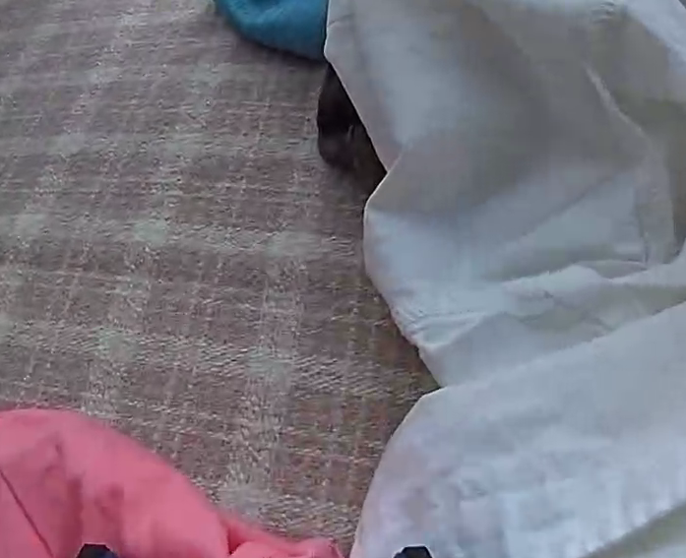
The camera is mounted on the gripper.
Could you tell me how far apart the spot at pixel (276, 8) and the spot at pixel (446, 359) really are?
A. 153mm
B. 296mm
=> A
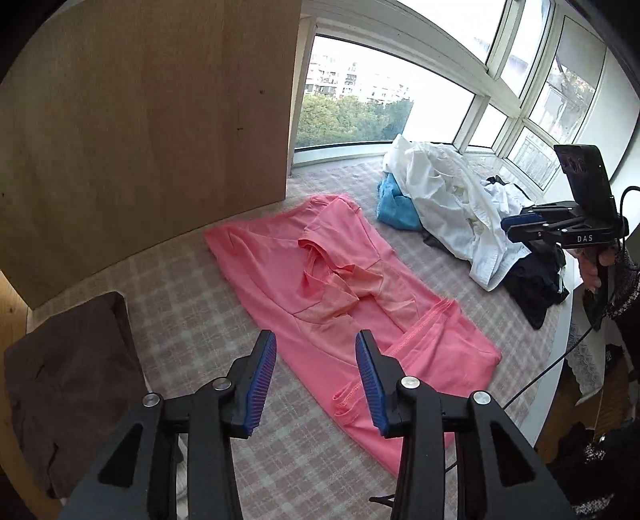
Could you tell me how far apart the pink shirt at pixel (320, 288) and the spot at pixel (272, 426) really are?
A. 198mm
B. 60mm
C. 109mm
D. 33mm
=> A
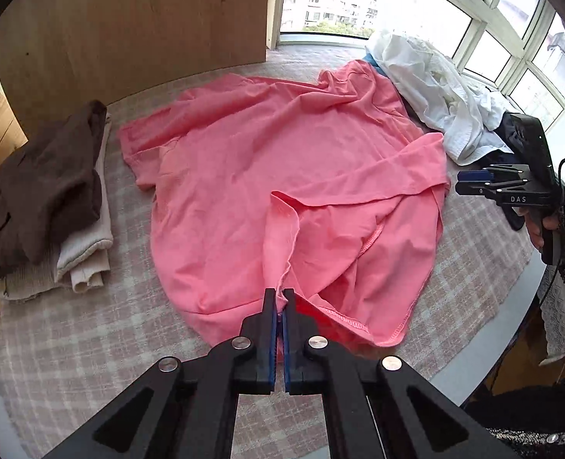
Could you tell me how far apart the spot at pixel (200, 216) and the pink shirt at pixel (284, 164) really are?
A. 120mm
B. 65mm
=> A
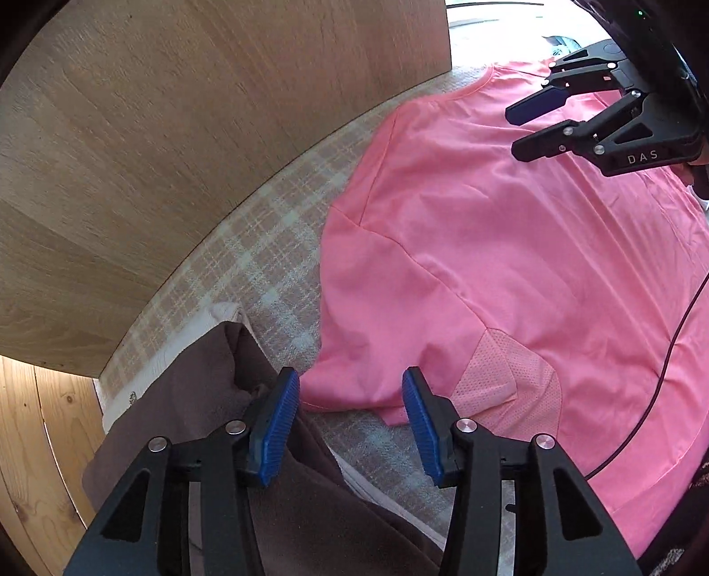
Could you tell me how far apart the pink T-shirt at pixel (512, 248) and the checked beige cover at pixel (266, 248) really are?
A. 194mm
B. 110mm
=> A
